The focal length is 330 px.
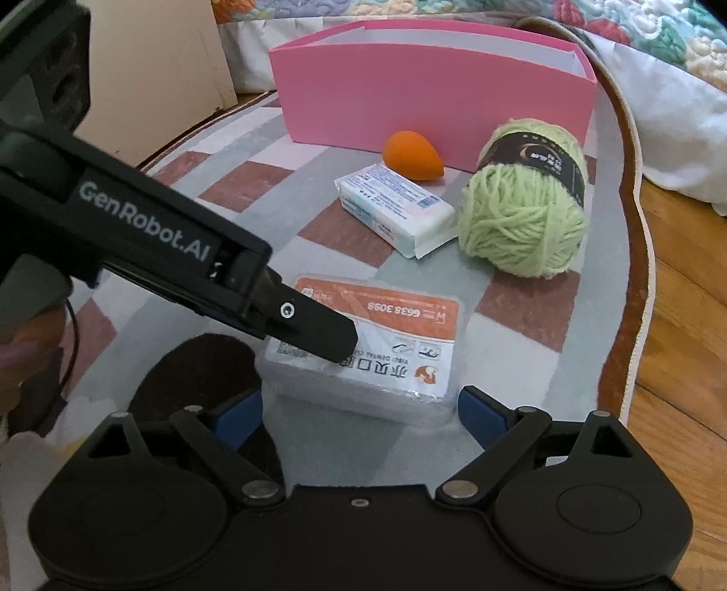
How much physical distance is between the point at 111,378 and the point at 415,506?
0.214 metres

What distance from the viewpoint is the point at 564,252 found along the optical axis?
151 millimetres

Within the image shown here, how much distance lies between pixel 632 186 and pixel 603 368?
233 millimetres

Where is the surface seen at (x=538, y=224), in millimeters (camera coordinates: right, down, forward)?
(86, -44, 143)

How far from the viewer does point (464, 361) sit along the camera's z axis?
0.166 metres

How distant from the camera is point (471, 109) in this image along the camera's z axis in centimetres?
20.9

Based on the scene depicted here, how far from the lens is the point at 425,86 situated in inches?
8.28

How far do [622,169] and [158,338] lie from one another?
44.7cm

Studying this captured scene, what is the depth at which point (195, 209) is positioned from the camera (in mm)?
68

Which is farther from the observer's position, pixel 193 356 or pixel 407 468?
pixel 193 356

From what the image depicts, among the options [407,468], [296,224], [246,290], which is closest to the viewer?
[246,290]

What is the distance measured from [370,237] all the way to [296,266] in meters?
0.053

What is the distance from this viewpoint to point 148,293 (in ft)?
0.709

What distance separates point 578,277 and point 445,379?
0.443ft

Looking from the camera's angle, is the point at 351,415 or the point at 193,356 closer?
the point at 351,415

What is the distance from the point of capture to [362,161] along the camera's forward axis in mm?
281

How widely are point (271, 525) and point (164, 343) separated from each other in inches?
7.03

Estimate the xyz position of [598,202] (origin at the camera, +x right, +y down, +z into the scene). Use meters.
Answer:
(0.211, -0.100, 0.232)

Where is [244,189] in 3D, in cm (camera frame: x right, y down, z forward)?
(-10.2, -11.3, 27.6)

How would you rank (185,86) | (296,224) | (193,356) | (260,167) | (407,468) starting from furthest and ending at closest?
(185,86) → (260,167) → (296,224) → (193,356) → (407,468)

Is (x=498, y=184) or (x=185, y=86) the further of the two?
(x=185, y=86)

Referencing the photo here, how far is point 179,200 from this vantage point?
6.5cm

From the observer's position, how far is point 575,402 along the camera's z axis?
146 millimetres
